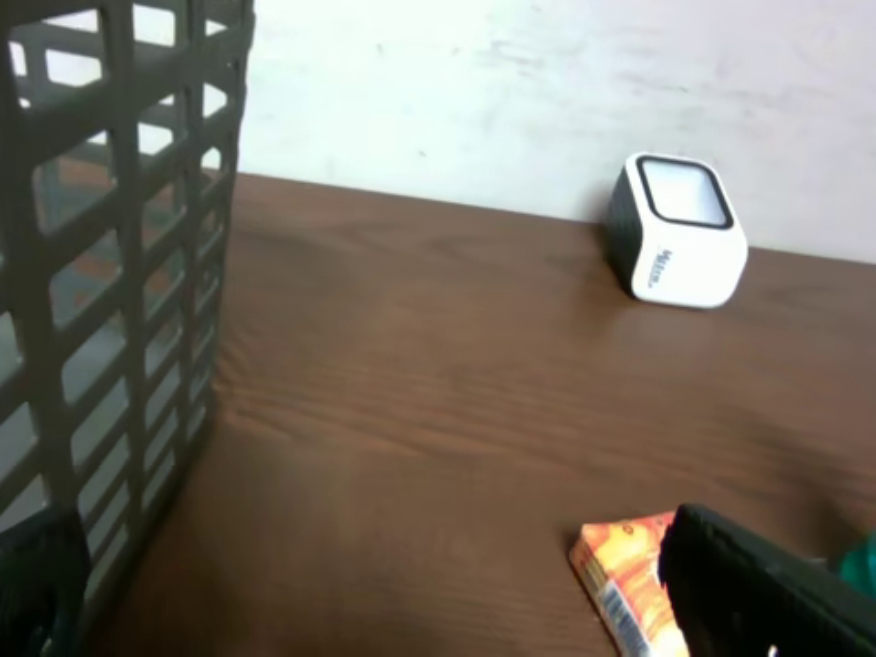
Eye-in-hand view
**Question:** Quick one: is the scanner under 30 cm wide? Return JSON.
**Answer:** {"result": true}

**Question:** Distance from camera: which is greater, the orange box or the scanner? Return JSON.
**Answer:** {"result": "scanner"}

**Question:** Please determine how far apart the scanner at (677, 232) and the orange box at (634, 575) are. Use centimeters. Return JSON.
**Answer:** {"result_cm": 31.0}

